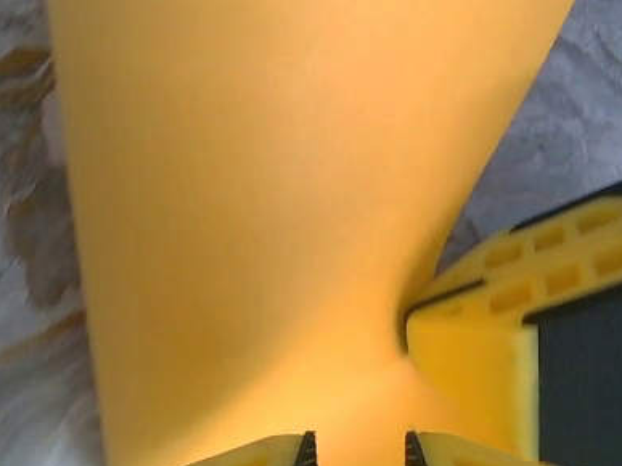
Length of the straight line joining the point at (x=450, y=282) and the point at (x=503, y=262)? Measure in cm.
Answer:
Approximately 1.5 cm.
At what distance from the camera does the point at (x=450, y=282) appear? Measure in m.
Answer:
The depth is 0.155 m.
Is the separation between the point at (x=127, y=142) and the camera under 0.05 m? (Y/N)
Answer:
N
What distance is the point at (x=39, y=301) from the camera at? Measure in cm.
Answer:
Roughly 10.7 cm from the viewpoint.
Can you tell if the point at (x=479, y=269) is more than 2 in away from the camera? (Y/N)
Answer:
Y
